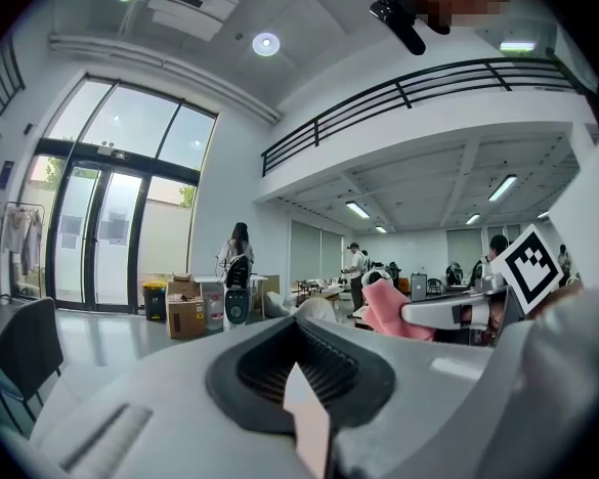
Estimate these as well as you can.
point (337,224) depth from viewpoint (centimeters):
563
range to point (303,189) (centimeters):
314
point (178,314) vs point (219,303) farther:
point (219,303)
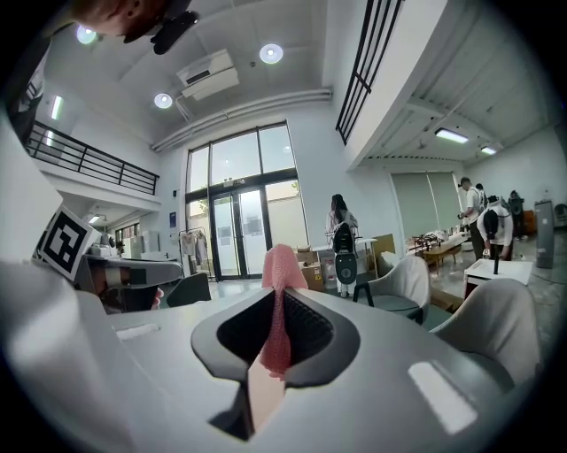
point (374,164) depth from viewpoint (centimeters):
267
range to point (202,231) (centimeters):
317
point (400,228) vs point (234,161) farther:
point (234,161)
